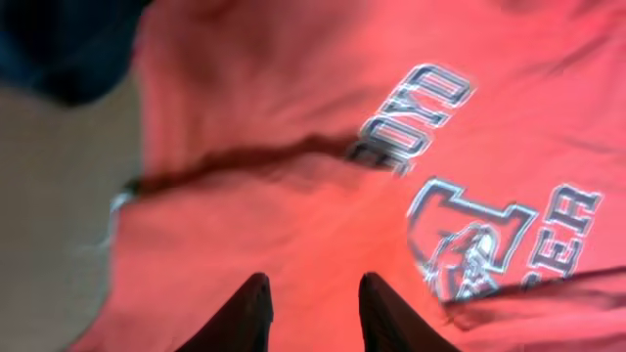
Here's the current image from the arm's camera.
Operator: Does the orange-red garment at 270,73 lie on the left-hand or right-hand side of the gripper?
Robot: left
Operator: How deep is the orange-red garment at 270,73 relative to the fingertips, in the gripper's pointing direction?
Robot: 0.120 meters
